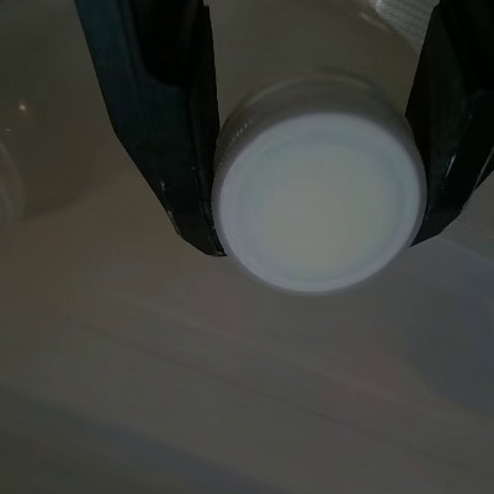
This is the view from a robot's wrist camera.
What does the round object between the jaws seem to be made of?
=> It looks like it is made of plastic.
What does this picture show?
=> A dim close-up of a gripper's two dark jaws on either side of a round, pale-topped object, above a dull, blurry surface.
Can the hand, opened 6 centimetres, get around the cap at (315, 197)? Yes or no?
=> yes
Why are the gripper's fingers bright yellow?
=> They aren't yellow; they're black or very dark.
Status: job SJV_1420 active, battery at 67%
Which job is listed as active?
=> The active job is SJV_1420.
